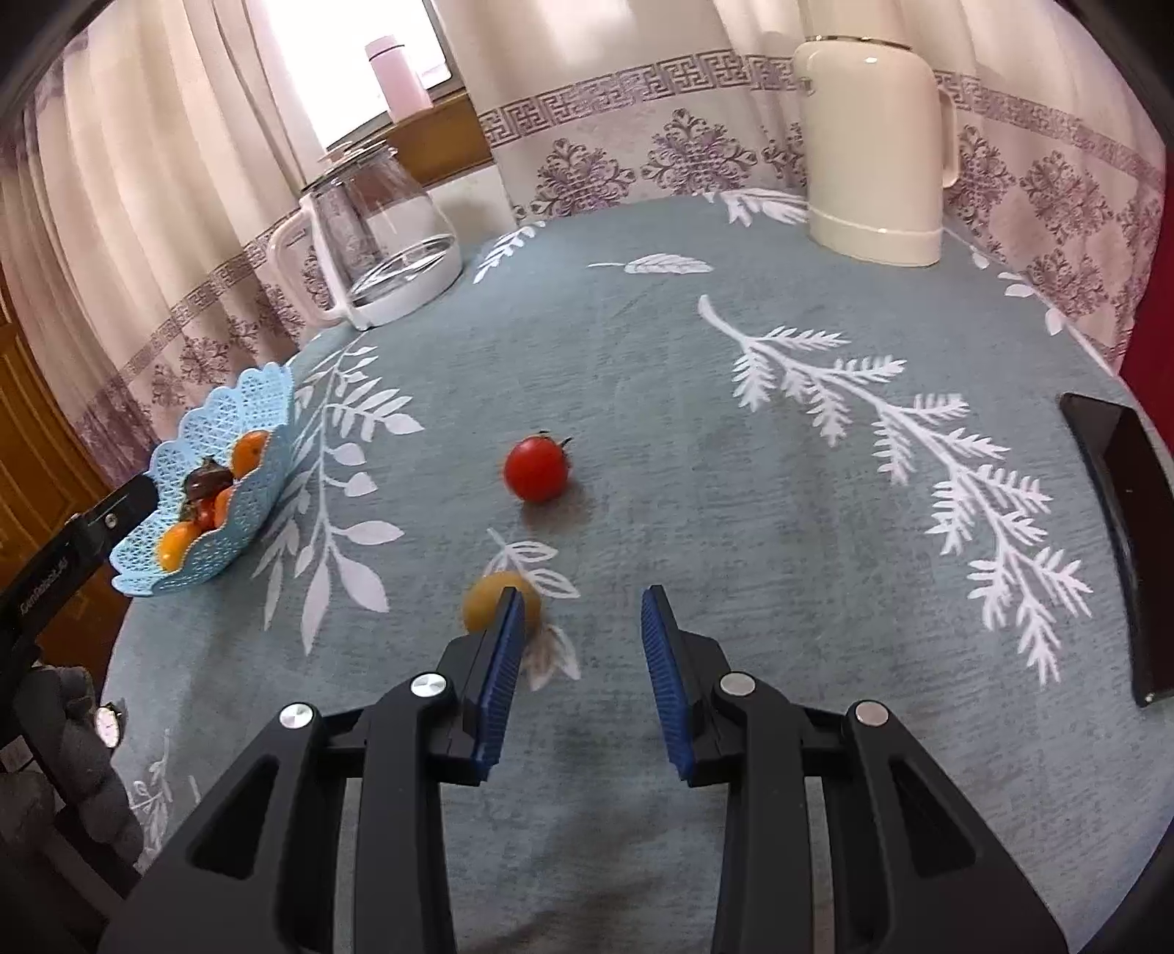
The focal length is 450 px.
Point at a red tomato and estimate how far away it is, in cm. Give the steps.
Pixel: (536, 472)
Endpoints: (505, 482), (567, 456)
Span in pixels = √((567 − 505)² + (482 − 456)²) = 67 px
Real span ≈ 2.8 cm
Depth = focal length × real span / span in pixels = 450 × 2.8 / 67 = 18.8 cm
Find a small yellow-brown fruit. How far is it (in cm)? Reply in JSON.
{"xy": [483, 597], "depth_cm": 14.6}
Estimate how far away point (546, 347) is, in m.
0.280
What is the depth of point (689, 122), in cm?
40.2
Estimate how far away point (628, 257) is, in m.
0.346
